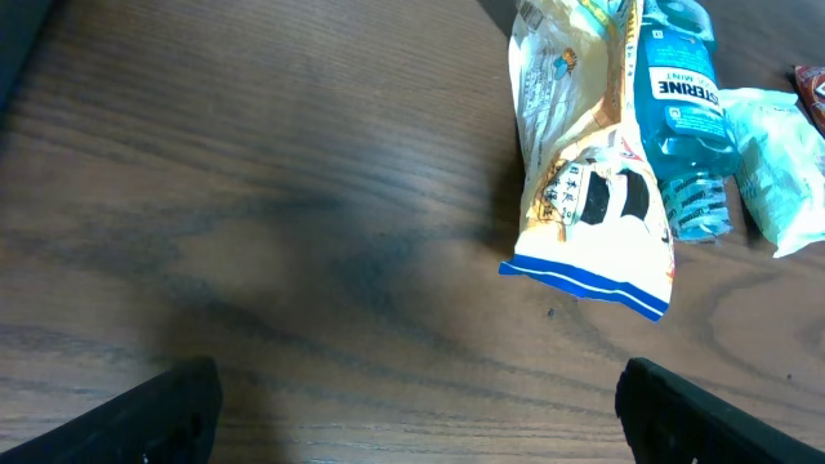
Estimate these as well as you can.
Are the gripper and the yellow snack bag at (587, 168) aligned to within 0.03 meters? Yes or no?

no

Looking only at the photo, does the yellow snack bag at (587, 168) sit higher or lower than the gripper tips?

The yellow snack bag at (587, 168) is higher in the photo.

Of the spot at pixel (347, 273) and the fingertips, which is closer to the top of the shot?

The spot at pixel (347, 273) is closer to the top edge than the fingertips.

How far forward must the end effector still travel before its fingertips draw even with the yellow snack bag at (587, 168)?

About 8.9 centimeters along the axis.

